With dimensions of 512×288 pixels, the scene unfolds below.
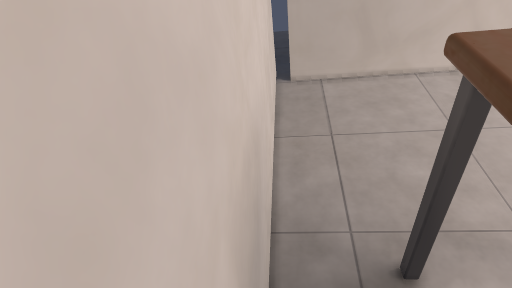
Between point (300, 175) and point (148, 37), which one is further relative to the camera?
point (300, 175)

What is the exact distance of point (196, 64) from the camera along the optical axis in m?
0.346

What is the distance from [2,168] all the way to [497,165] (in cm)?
168.2

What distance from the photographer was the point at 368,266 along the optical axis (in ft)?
3.500

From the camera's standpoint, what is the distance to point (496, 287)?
3.185 feet

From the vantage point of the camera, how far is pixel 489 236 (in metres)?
1.105

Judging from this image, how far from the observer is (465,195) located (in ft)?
4.107

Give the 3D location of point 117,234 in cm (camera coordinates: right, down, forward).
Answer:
(-7.9, 5.2, 18.0)

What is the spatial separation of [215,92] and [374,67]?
1.866 metres

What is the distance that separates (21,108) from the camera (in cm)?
12.0

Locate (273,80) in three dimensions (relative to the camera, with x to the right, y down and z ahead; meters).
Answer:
(0.103, -0.374, 1.858)

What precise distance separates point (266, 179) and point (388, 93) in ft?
3.793

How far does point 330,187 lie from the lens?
1.361 m

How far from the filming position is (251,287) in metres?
0.673

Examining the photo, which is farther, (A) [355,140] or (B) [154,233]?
(A) [355,140]

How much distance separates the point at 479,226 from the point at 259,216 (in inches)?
33.35

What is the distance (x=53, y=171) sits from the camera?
0.441 feet

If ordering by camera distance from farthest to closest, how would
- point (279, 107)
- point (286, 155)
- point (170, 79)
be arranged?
point (279, 107), point (286, 155), point (170, 79)

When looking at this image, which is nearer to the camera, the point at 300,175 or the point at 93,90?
the point at 93,90

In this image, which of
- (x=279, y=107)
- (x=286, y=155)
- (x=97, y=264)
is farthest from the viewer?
(x=279, y=107)

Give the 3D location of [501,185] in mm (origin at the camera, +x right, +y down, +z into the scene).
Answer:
(990, 167, 1271)

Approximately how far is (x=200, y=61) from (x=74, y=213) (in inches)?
9.89

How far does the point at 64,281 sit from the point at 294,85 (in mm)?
2033
